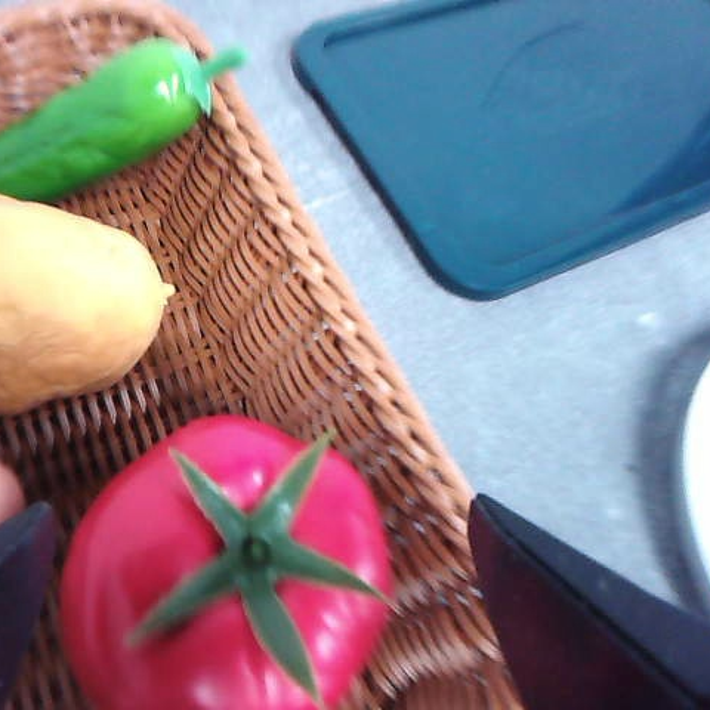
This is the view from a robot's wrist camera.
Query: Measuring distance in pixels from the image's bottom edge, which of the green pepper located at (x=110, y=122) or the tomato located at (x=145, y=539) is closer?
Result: the tomato
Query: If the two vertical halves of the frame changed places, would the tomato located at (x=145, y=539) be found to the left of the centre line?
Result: no
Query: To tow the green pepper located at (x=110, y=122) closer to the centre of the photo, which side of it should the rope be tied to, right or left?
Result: right
